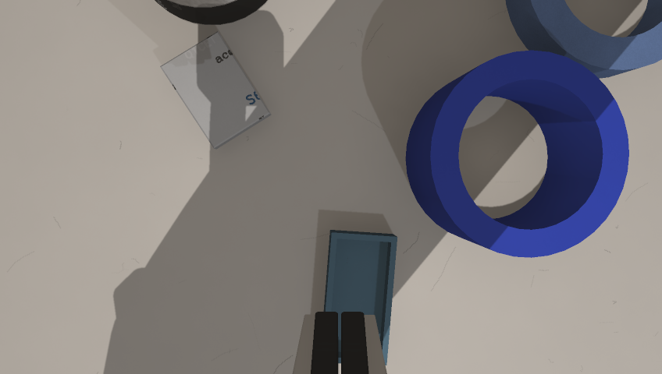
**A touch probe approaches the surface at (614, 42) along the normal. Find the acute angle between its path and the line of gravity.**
0 deg

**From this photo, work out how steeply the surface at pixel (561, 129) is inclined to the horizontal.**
90 deg

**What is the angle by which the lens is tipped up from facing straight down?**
5 deg

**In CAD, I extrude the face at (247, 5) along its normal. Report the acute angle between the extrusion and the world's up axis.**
90 deg

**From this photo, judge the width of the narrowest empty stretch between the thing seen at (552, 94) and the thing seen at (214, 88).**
8.3 cm

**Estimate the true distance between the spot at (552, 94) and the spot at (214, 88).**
18.5 cm

